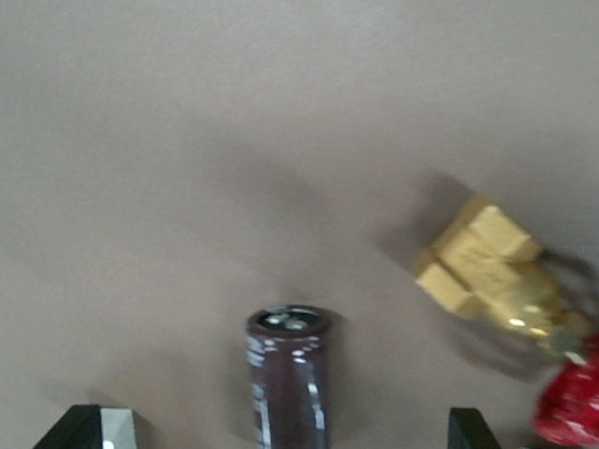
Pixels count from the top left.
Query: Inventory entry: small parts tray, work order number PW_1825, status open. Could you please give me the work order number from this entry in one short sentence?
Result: The work order number is PW_1825.
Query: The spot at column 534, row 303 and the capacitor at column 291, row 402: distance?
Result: 3.3 inches.
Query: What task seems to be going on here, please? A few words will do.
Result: Possibly picking up small parts
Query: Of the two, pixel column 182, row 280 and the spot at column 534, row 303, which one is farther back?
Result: Pixel column 182, row 280.
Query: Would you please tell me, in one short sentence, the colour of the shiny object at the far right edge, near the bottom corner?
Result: It is red.
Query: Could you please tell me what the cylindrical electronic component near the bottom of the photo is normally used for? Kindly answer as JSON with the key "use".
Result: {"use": "storing and releasing electrical charge in a circuit"}
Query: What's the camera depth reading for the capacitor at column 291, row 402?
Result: 7.8 inches.
